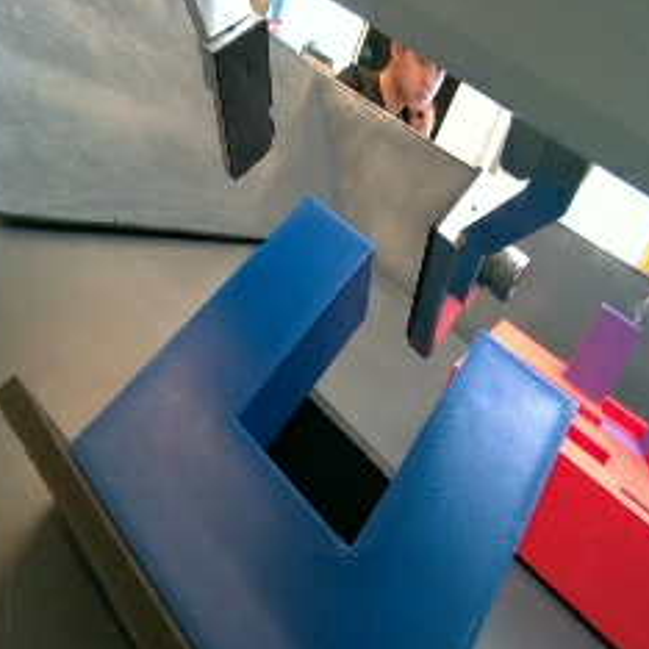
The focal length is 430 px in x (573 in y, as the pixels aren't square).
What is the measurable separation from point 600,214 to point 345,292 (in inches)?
64.91

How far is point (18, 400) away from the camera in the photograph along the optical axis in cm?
10.8

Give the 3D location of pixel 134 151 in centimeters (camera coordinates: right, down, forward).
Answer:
(-14.3, -9.8, 31.7)

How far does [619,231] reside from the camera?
145.6 cm

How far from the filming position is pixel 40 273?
0.221 m

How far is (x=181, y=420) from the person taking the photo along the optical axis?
4.63 inches

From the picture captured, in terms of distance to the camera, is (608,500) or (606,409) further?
(606,409)

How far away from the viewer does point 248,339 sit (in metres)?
0.130

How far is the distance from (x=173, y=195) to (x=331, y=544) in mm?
293

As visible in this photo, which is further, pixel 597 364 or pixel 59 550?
pixel 597 364

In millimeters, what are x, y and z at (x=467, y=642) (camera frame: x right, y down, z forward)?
(31, 52, 95)

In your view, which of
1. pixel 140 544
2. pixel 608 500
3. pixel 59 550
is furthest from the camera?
pixel 608 500

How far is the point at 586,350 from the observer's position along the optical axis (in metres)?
0.366

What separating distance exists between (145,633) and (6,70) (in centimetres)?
27.3

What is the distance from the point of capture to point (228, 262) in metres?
0.362

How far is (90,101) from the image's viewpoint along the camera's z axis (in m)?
0.291

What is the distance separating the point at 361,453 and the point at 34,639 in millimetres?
99

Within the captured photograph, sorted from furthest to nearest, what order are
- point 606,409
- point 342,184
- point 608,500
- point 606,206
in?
1. point 606,206
2. point 342,184
3. point 606,409
4. point 608,500

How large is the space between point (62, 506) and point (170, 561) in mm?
27

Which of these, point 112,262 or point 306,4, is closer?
point 112,262

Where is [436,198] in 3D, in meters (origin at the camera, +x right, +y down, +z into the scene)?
(0.145, -0.123, 0.565)

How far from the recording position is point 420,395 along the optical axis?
0.355m

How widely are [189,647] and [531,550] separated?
213 millimetres
